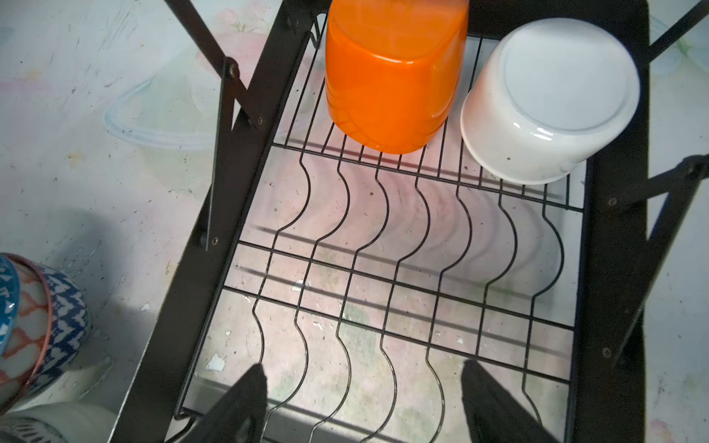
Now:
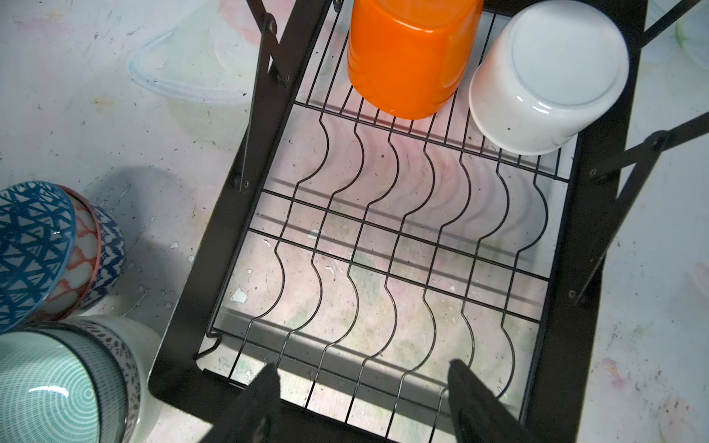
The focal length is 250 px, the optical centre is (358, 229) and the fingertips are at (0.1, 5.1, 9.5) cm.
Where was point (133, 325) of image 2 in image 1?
[84, 416]
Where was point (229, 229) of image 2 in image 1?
[200, 286]
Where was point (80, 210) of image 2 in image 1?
[28, 283]
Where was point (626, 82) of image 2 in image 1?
[638, 101]
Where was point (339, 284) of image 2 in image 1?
[329, 343]
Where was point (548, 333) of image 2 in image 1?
[581, 397]
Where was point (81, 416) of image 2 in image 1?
out of view
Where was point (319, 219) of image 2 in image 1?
[304, 269]
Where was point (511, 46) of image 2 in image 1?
[503, 71]
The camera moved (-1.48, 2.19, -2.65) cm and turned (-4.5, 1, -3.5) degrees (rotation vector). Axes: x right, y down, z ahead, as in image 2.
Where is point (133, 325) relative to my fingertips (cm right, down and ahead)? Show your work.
Match in image 1: (84, 416)
Lens distortion: small
Corrected for the turn = (84, 416) rotated by (4.5, -1, 3.5) degrees = (79, 374)
Parallax in x = 79 − 133 = -54 px
Pixels from centre = 79 − 358 = -279 px
Depth = (focal length × move right − pixels from centre × move ahead) / parallax = (250 × (-1.48) − (-279) × (-2.65)) / (-54) = (-370 − 739.35) / (-54) = -1109.35 / (-54) = 20.5 cm
Right of the camera ≈ -18.6 cm
Down from the camera ≈ 7.4 cm
Offset = (right, down, depth) − fingertips = (-18.6, 7.4, 20.5) − (0.1, 5.1, 9.5) = (-18.7, 2.3, 11.0) cm
Would closing now pinch that exact spot? no
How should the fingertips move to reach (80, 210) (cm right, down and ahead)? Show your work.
Match in image 1: (28, 283)
Lens distortion: small
Corrected for the turn = (28, 283) rotated by (4.5, -1, 3.5) degrees = (17, 243)
Parallax in x = 17 − 80 = -63 px
Pixels from centre = 17 − 358 = -341 px
Depth = (focal length × move right − pixels from centre × move ahead) / parallax = (250 × (-1.48) − (-341) × (-2.65)) / (-63) = (-370 − 903.65) / (-63) = -1273.65 / (-63) = 20.2 cm
Right of the camera = (x − centre x) × depth / focal length = (80 − 358) × 20.2 / 250 = -22.5 cm
Down from the camera = (y − centre y) × depth / focal length = (210 − 229) × 20.2 / 250 = -1.5 cm
Offset = (right, down, depth) − fingertips = (-22.5, -1.5, 20.2) − (0.1, 5.1, 9.5) = (-22.6, -6.6, 10.7) cm
Would closing now pinch that exact spot? no
